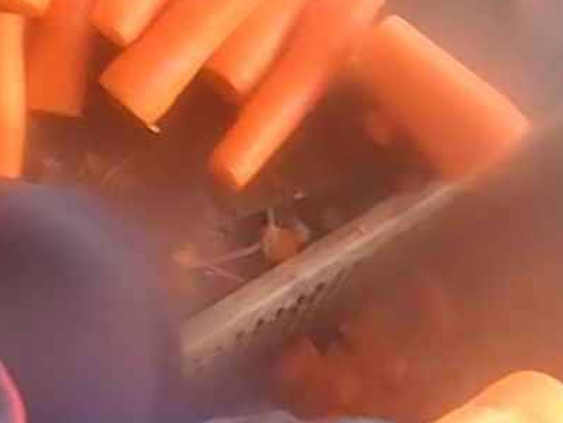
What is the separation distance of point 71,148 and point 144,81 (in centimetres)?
6.6

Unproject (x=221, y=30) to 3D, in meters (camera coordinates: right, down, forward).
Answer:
(-0.036, -0.110, 0.506)

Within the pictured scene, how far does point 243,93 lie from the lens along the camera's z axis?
52.1 cm

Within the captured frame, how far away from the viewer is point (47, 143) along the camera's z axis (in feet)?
1.694

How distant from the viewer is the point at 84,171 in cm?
52.3

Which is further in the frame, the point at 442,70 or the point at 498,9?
the point at 498,9

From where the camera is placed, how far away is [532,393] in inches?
13.41

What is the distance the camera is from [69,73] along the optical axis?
51.1 cm

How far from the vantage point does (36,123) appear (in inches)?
20.13

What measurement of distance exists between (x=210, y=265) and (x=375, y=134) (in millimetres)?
137

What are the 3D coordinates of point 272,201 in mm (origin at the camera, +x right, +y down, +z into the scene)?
(-6, -6, 541)

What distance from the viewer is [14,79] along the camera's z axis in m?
0.491

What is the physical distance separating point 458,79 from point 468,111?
21 millimetres

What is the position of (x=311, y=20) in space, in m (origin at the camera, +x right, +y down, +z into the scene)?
(0.019, -0.121, 0.530)

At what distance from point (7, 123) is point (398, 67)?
0.243m

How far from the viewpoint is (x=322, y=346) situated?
0.758 m

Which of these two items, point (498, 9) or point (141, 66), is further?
point (498, 9)

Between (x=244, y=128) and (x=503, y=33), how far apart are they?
0.203 metres

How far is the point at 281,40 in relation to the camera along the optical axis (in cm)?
53.1

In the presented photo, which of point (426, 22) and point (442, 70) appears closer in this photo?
point (442, 70)

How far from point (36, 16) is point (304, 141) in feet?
0.603
